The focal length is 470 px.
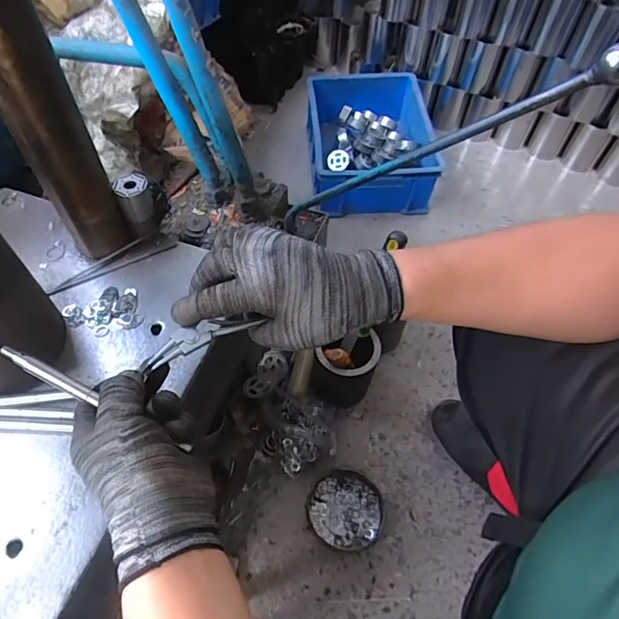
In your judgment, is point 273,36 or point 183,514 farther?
point 273,36

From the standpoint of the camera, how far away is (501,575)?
431 millimetres

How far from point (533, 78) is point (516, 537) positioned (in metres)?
1.171

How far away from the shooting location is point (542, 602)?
0.332m

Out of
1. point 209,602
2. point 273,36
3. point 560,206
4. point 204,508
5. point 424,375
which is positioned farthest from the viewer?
point 273,36

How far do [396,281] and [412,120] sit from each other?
111.8 cm

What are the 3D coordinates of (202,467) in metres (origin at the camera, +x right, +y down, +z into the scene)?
(-0.076, 0.111, 0.325)

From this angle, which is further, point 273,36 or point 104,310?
point 273,36

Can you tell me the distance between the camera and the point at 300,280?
0.356 m

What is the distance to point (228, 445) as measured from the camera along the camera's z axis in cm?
76.5

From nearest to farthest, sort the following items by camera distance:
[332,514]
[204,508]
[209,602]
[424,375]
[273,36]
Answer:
[209,602]
[204,508]
[332,514]
[424,375]
[273,36]

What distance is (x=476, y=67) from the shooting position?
123.5 centimetres

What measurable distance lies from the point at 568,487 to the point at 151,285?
18.42 inches

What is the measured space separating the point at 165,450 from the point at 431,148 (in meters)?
0.380

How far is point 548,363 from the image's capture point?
469 mm

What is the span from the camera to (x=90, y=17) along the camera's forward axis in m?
0.679

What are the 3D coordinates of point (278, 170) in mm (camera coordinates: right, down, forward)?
(-95, -406, 1357)

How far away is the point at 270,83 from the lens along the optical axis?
148.8cm

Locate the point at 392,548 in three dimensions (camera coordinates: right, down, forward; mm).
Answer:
(132, 391, 779)

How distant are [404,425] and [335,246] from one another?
1.664 feet

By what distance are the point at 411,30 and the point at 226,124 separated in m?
0.977

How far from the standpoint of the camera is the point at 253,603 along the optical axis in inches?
28.50

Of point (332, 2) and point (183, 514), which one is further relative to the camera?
point (332, 2)
